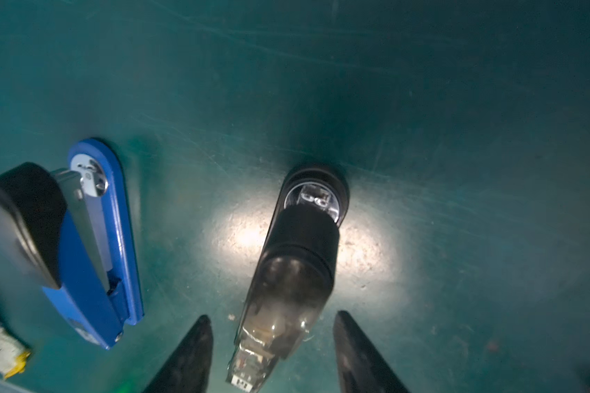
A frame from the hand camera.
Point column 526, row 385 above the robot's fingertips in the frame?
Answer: no
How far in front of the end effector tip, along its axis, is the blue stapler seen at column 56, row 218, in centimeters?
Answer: 4.8 cm
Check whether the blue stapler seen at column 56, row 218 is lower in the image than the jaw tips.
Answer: no
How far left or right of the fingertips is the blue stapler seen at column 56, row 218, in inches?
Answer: left: 4.5 in
